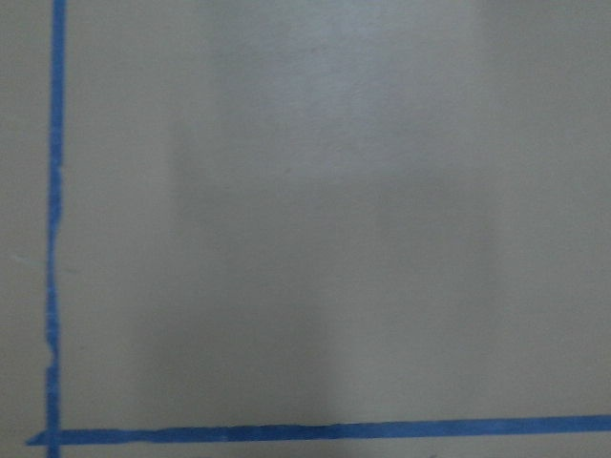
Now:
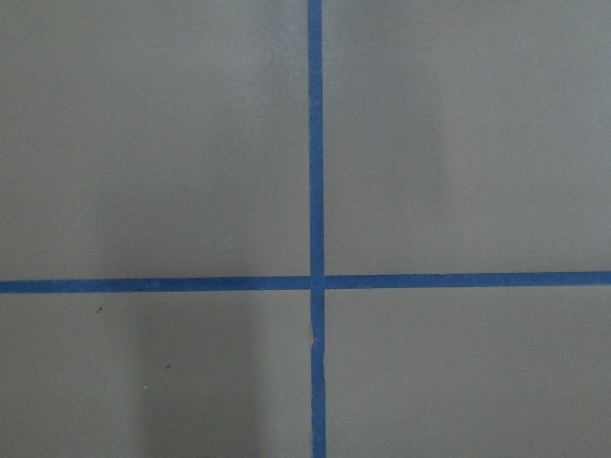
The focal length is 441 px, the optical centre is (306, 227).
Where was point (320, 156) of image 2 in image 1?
out of view
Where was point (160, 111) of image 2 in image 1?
[494, 218]
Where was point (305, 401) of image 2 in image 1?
out of view
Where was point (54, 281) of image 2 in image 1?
[378, 420]
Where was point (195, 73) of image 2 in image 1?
[532, 174]
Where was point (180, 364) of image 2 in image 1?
out of view
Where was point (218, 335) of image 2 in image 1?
out of view
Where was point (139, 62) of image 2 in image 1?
[466, 163]
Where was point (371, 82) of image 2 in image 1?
out of view
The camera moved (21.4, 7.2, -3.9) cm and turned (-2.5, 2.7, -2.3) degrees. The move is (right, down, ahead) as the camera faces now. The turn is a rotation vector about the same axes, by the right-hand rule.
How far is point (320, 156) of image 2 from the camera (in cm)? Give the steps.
In image 1: out of view, so can't triangulate
Estimated depth ≈ 32.4 cm
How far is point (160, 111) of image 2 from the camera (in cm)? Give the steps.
In image 1: (494, 218)
Lens distortion: small
Without the rotation = (494, 218) rotated by (2.5, -2.7, 2.3) degrees = (471, 206)
Disparity in x = 471 - 160 = 311 px
Pixels from centre = 471 - 306 = 165 px
Depth = (focal length · move right - pixels from centre · move ahead) / disparity = (441 · 21.4 - 165 · (-3.9)) / 311 = (9437.4 - (-643.5)) / 311 = 10080.9 / 311 = 32.4 cm
